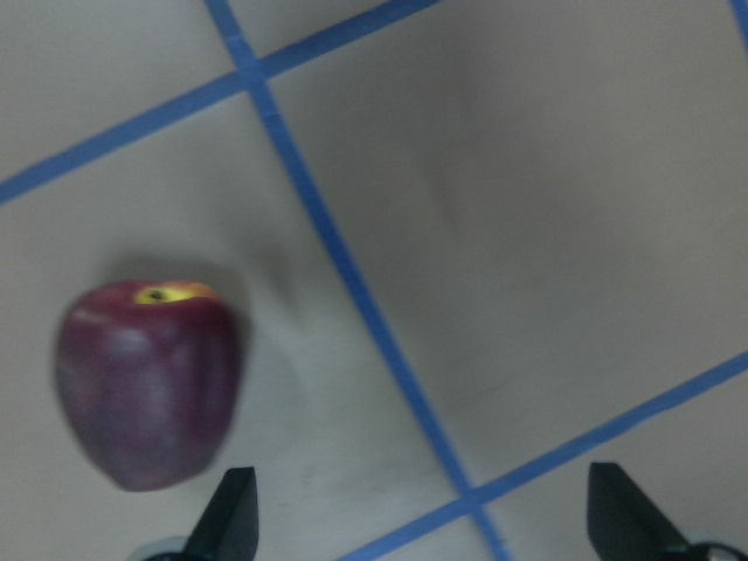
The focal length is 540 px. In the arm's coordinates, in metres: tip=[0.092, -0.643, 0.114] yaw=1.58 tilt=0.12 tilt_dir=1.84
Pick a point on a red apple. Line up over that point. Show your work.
Red apple: at (149, 355)
Going straight down, the gripper lands at: (377, 377)
Offset right in the image ≈ -0.091 m
Offset up in the image ≈ 0.028 m
Image right, in the arm's axes = (cos(yaw), sin(yaw)) = (cos(1.58), sin(1.58)) = (-0.009, 1.000)
Image up, in the arm's axes = (-sin(yaw), cos(yaw)) = (-1.000, -0.009)
Move = offset right · image right + offset up · image up = -0.091 · (-0.009, 1.000) + 0.028 · (-1.000, -0.009) = (-0.027, -0.091) m
Target = tip + move = (0.092, -0.643) + (-0.027, -0.091) = (0.065, -0.734) m
Distance to move = √((-0.027)² + (-0.091)²) = 0.095 m
Lined up before the move (within 0.02 m)? 0.095 ≥ 0.02, so no
